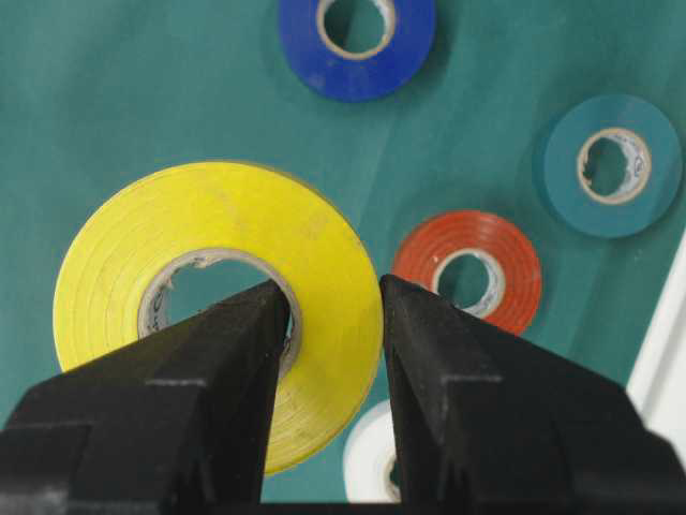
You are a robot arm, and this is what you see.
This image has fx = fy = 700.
width of the blue tape located at column 592, row 217? 6.7 cm
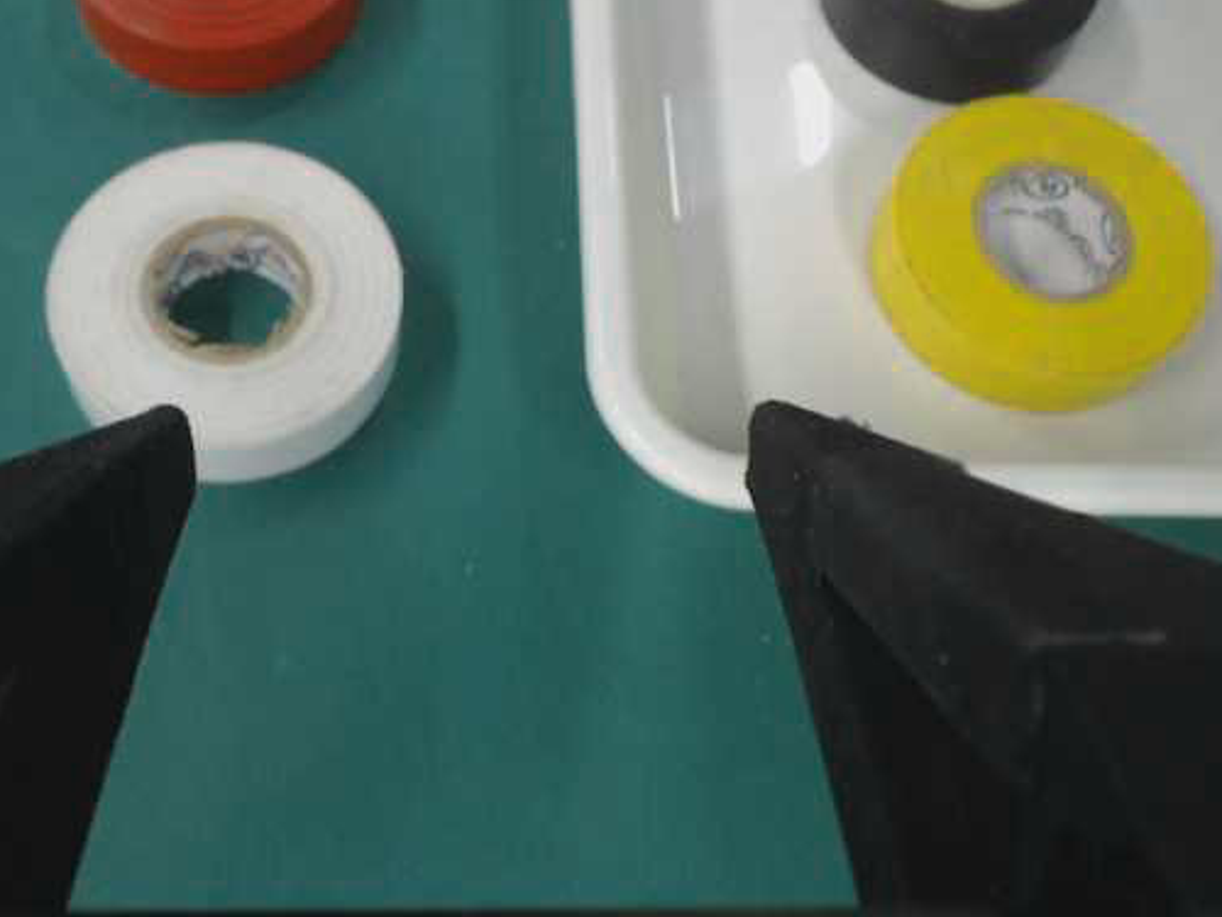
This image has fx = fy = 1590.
width of the yellow tape roll? 7.3 cm
